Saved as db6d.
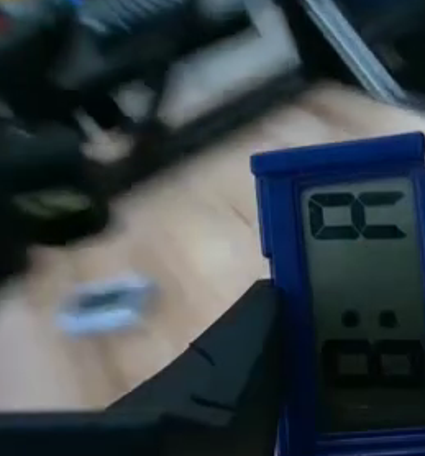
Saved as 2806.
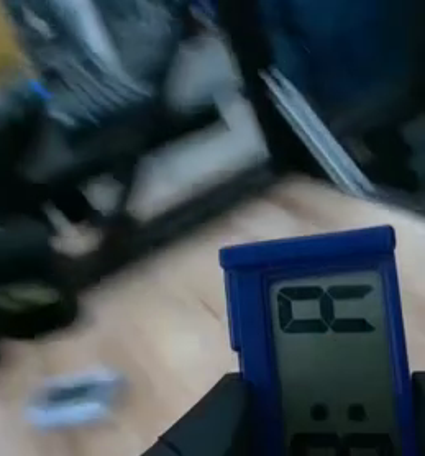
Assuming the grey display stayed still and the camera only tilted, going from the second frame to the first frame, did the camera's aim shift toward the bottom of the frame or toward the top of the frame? Toward the bottom of the frame.
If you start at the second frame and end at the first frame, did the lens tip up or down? Down.
